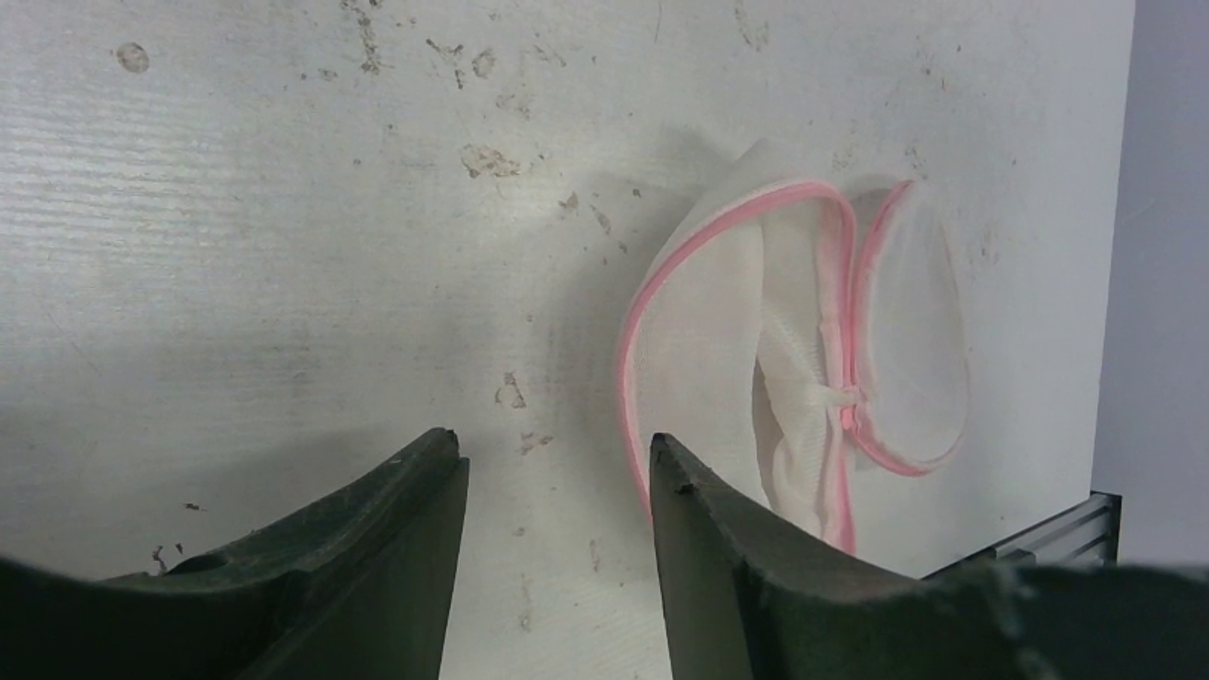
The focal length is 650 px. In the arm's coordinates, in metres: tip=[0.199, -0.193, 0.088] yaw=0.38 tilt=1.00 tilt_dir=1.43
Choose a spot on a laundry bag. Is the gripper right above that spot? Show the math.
Laundry bag: pixel (793, 365)
Spot straight below the gripper: (413, 407)
Error right in the picture ≈ 0.157 m
Error up in the picture ≈ 0.010 m
Picture right, in the arm's axes = (cos(yaw), sin(yaw)) = (cos(0.38), sin(0.38)) = (0.929, 0.371)
Picture up, in the arm's axes = (-sin(yaw), cos(yaw)) = (-0.371, 0.929)
Move = error right · picture right + error up · picture up = 0.157 · (0.929, 0.371) + 0.010 · (-0.371, 0.929) = (0.142, 0.068) m
Target = tip + move = (0.199, -0.193) + (0.142, 0.068) = (0.341, -0.125) m
Distance to move = √(0.142² + 0.068²) = 0.157 m
Lined up (within 0.02 m)? 0.157 ≥ 0.02, so no
